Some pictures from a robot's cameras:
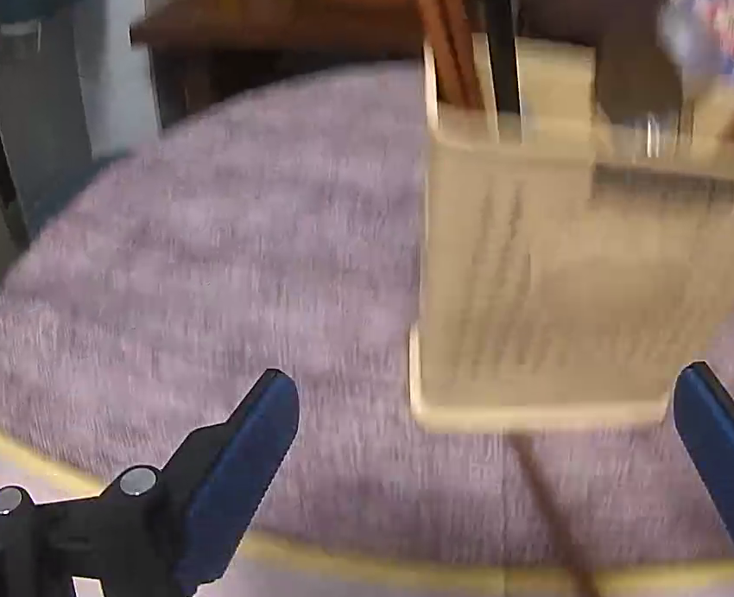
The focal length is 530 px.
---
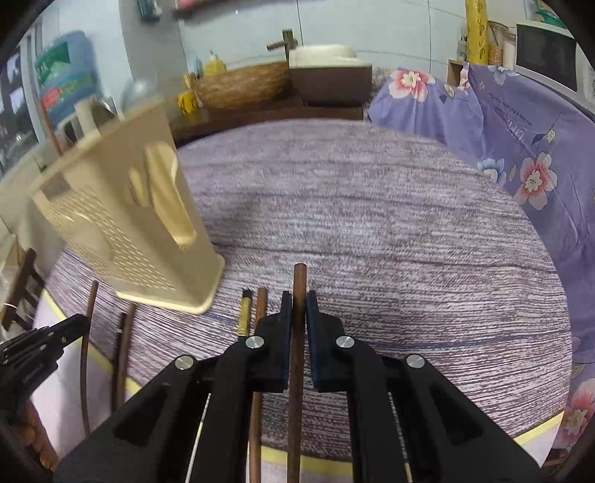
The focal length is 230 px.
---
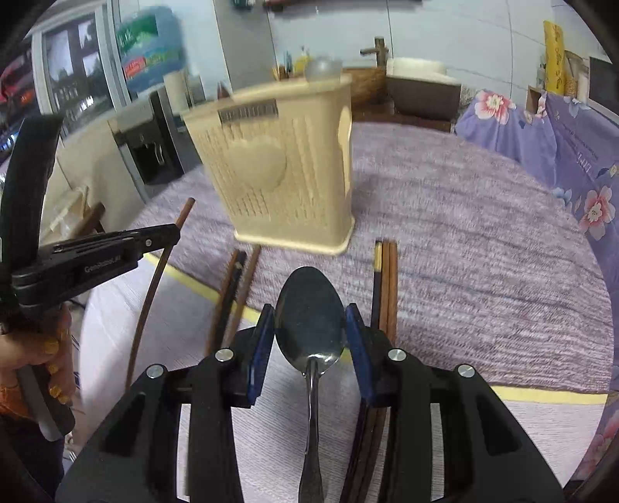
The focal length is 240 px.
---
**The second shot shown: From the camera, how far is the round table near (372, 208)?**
23.4 centimetres

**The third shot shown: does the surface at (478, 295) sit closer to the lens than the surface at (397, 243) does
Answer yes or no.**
yes

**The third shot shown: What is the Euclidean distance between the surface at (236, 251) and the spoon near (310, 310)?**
16.2 centimetres

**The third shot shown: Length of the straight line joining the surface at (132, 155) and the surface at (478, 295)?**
127.0 centimetres

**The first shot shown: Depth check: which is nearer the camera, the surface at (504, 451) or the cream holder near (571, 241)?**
the cream holder near (571, 241)

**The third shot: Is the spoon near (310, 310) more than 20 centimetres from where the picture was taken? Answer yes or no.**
no

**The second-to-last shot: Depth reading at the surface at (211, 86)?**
56.5 centimetres

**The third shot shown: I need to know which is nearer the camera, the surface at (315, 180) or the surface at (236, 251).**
the surface at (315, 180)

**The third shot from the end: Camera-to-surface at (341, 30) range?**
67.6 centimetres

